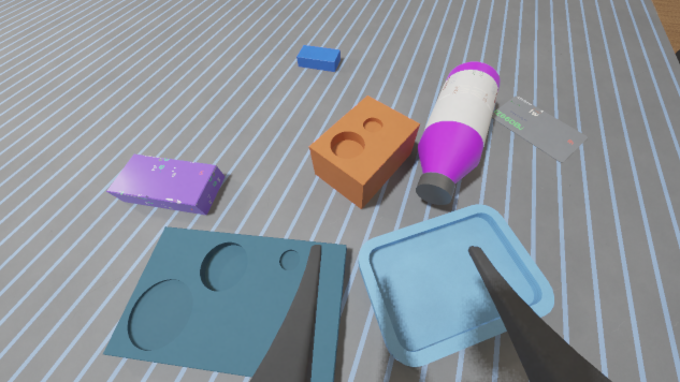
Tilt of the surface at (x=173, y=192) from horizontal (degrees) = 0
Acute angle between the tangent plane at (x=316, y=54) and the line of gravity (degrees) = 88
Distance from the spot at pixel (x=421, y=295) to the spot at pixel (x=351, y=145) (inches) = 5.4
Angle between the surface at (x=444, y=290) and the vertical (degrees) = 90
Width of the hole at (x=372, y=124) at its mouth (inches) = 0.7
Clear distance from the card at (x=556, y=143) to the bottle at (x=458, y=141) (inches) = 0.6
